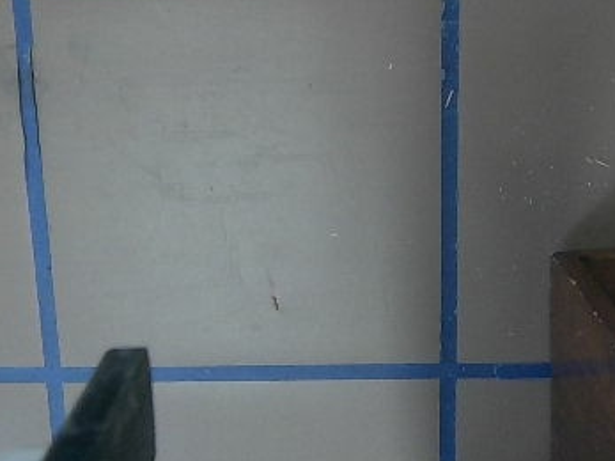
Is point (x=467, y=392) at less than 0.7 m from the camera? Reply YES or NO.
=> YES
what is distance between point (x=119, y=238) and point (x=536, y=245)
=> approx. 0.242 m
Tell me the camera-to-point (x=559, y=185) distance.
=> approx. 0.466 m
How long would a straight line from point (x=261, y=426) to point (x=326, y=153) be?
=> approx. 0.174 m
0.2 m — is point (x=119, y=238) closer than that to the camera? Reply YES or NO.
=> NO
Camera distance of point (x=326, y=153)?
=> approx. 0.469 m
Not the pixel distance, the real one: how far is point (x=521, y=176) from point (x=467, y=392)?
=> approx. 0.135 m
